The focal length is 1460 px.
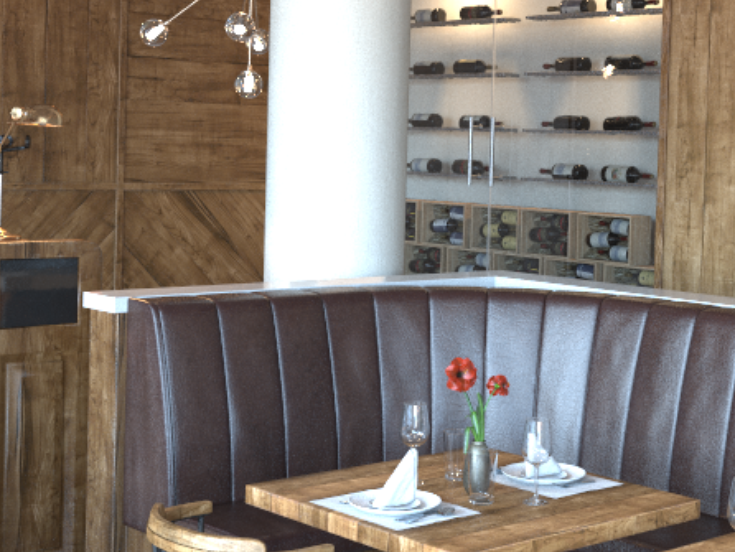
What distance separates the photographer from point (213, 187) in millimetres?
9921

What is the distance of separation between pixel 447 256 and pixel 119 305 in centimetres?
452

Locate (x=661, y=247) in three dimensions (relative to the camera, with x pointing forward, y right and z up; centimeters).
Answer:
(772, 157, 15)

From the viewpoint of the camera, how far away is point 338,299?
204 inches

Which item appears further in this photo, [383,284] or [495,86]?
[495,86]

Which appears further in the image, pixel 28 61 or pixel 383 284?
pixel 28 61

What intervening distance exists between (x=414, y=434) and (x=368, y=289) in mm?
1442

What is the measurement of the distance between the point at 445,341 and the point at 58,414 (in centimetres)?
138

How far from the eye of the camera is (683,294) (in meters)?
5.31

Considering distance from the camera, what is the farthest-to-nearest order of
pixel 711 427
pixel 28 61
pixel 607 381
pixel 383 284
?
pixel 28 61
pixel 383 284
pixel 607 381
pixel 711 427

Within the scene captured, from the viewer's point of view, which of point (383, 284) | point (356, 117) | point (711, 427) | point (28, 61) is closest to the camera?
point (711, 427)

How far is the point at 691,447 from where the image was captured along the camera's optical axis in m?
4.77

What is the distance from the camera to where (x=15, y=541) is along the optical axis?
5.23 m

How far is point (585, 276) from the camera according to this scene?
8.24 meters

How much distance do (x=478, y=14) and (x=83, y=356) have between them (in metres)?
4.34

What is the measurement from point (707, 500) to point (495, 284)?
1.48 m

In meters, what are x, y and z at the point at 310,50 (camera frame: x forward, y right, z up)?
(5.95, -0.23, 0.92)

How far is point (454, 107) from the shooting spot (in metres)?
9.06

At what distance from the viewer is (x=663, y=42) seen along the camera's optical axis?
7.65 metres

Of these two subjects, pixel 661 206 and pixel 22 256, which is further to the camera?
pixel 661 206

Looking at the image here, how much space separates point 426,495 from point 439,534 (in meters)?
0.32

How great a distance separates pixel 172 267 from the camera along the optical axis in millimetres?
9800

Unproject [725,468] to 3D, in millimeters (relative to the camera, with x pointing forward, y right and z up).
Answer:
(4659, 1153, -622)
